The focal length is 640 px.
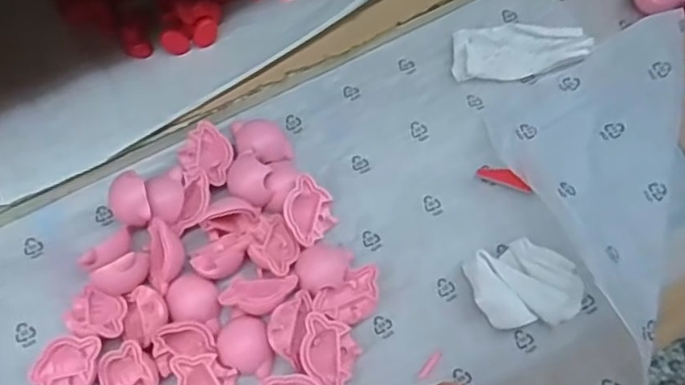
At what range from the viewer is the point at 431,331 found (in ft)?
1.040

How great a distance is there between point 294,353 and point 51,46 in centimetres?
22.4

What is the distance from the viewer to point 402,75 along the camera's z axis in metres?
0.377

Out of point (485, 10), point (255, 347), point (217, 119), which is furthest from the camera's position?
point (485, 10)

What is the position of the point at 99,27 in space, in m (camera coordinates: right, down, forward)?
(-0.140, -0.095, 0.367)

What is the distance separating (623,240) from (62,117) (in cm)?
29.7

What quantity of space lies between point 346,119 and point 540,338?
157 millimetres

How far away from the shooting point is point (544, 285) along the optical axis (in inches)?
12.64

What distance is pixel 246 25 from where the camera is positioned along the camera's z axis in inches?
14.99

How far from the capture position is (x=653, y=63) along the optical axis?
351mm

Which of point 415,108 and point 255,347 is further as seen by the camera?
point 415,108

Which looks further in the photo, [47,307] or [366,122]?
[366,122]

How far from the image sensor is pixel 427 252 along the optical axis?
13.05 inches

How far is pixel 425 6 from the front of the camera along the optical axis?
38.6 cm

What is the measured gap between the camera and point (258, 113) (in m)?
0.369

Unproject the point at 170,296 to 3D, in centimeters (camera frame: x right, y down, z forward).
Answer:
(-8.5, 5.2, 31.0)

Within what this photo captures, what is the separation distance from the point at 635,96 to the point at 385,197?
0.464ft

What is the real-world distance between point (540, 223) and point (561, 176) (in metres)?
0.026

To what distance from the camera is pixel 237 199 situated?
0.324 metres

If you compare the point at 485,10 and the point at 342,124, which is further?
the point at 485,10

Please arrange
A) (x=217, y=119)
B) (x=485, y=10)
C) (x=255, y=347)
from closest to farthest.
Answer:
(x=255, y=347) → (x=217, y=119) → (x=485, y=10)

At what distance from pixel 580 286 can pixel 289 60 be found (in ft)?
0.647

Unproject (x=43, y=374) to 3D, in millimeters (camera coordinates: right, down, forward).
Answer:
(-140, 85, 290)
